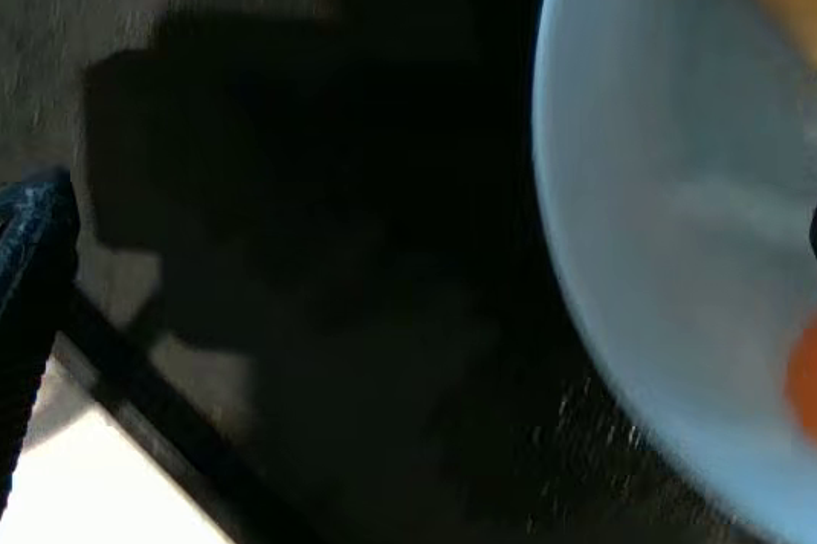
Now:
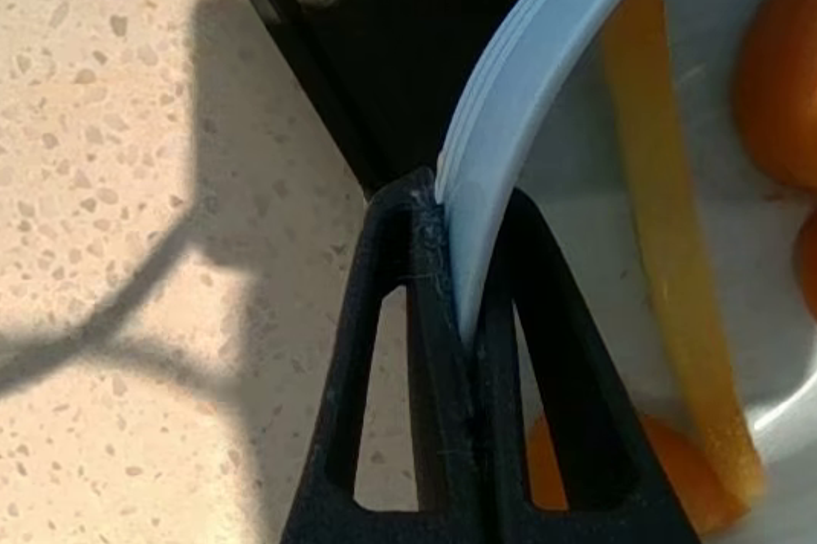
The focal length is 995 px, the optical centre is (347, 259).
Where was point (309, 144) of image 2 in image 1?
hidden
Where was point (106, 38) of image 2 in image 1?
out of view
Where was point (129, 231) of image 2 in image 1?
out of view
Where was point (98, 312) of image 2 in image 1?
out of view
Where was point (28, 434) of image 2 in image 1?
out of view
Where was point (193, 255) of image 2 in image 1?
out of view
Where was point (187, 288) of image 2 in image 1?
out of view
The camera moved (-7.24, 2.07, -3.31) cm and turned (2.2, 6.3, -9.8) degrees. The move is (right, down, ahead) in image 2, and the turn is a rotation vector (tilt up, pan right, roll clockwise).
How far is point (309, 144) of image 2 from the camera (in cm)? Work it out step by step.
In image 1: hidden, so can't triangulate
Depth by eye ≈ 20.4 cm
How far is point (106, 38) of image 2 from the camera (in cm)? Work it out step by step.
In image 1: out of view, so can't triangulate
Depth by eye ≈ 20.3 cm
